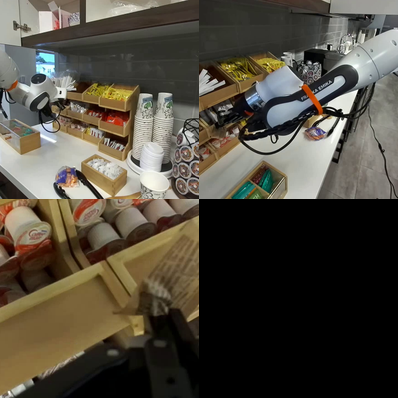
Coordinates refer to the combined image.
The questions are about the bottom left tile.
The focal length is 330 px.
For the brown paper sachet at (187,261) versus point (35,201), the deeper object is point (35,201).
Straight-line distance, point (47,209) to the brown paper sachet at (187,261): 6.3 in.
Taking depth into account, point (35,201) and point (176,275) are 6.8 in apart.
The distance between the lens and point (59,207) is 10.8 in.
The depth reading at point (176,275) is 6.1 in.
